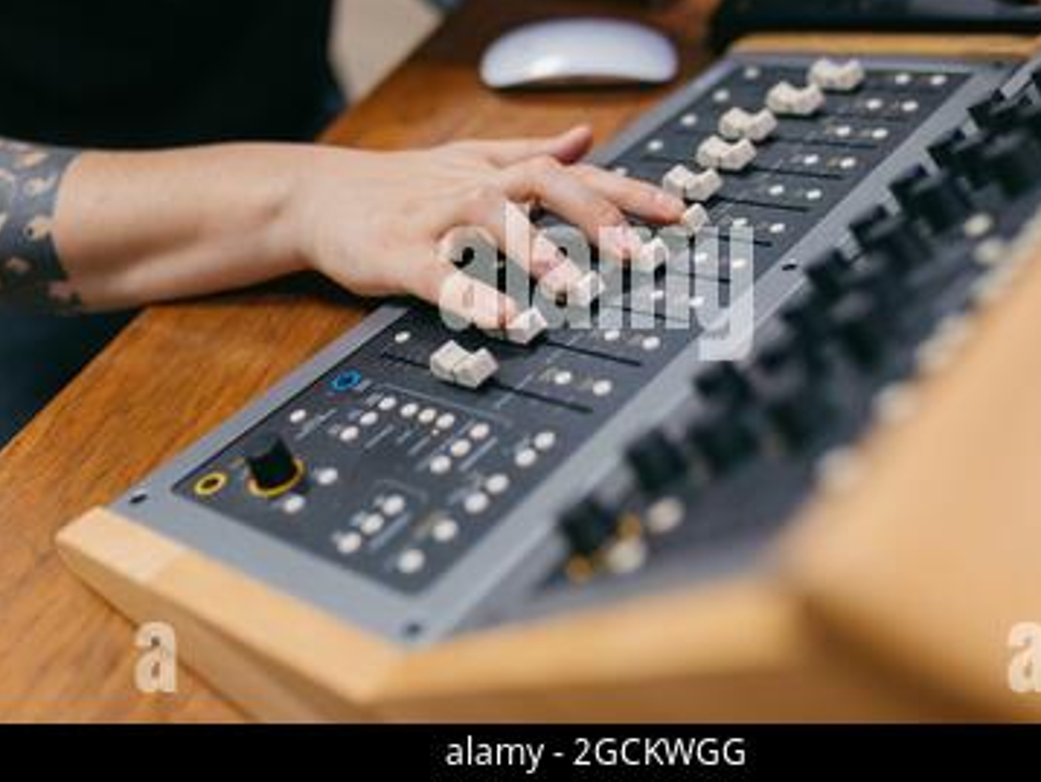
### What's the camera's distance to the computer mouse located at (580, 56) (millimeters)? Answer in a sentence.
In this image, the depth of the computer mouse located at (580, 56) is roughly 966 millimeters.

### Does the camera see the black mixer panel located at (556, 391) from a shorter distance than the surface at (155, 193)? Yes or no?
Yes

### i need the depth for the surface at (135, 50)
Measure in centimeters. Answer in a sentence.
The surface at (135, 50) appears at a camera distance of 107.9 centimeters.

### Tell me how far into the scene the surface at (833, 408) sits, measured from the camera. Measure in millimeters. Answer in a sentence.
From the lens, the surface at (833, 408) is about 520 millimeters away.

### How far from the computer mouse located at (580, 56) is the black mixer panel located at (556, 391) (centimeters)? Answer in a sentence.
The black mixer panel located at (556, 391) and the computer mouse located at (580, 56) are 32.5 centimeters apart.

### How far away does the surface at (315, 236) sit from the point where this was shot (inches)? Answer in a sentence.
Along the camera's viewing axis, the surface at (315, 236) is 31.4 inches out.

